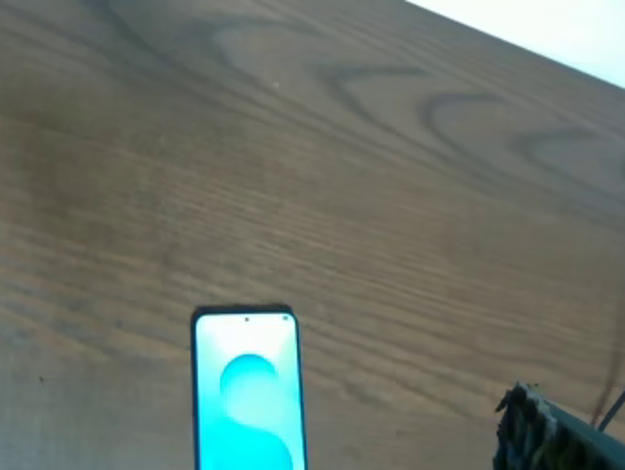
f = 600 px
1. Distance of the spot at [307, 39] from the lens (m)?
around 0.485 metres
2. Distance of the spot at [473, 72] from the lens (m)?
around 0.566 metres
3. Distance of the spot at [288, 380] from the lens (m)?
around 0.404 metres
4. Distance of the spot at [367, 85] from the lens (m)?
around 0.503 metres
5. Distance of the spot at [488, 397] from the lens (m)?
around 0.491 metres
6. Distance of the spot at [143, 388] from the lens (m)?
around 0.367 metres
